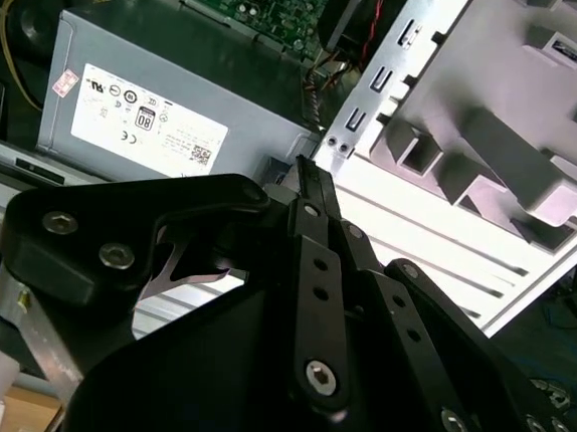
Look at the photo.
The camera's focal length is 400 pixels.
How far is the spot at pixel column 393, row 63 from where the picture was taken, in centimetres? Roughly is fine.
It's roughly 18 centimetres from the lens.
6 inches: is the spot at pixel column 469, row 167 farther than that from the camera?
Yes.
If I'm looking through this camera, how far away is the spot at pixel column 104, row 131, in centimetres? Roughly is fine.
Looks like 21 centimetres.
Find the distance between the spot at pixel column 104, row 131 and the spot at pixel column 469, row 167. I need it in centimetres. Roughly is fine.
Roughly 30 centimetres.
